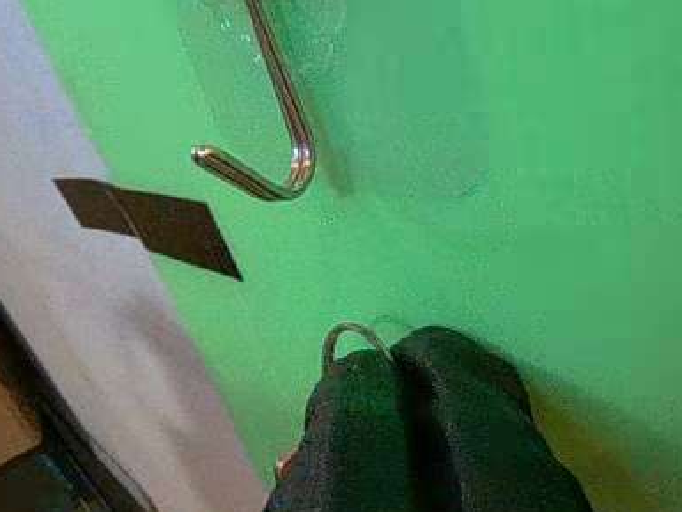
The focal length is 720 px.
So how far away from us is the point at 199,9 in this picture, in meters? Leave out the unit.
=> 0.107
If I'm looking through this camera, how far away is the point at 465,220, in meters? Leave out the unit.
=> 0.087
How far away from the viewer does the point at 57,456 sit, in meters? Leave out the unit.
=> 0.634
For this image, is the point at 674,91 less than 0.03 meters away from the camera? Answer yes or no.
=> No.
